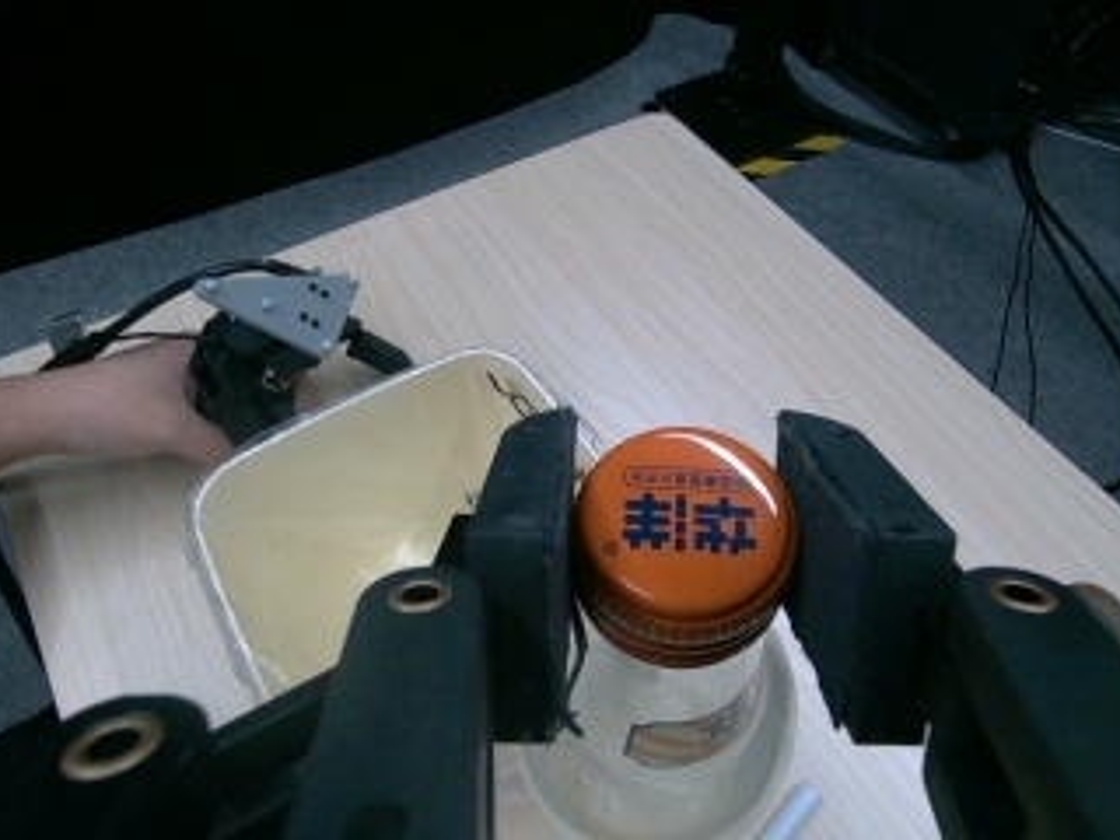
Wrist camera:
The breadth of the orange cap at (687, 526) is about 2.4cm.
